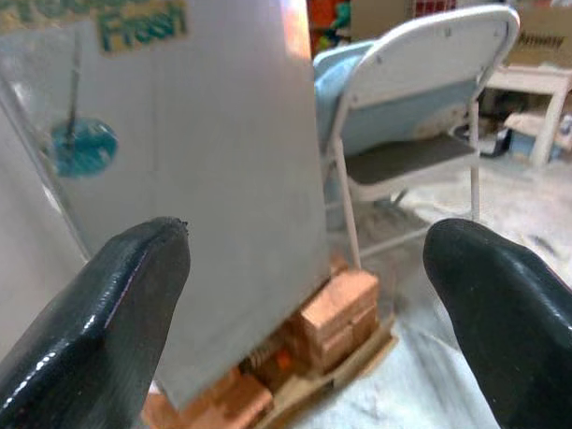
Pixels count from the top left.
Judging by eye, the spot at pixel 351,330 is 904 mm from the camera.
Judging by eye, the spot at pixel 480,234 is 86 mm from the camera.
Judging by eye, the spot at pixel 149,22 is 441 mm from the camera.
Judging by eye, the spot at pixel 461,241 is 89 mm from the camera.
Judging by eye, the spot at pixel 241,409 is 814 mm from the camera.
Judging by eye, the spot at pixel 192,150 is 537 mm from the camera.
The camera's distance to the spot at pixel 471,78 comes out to 916 mm.
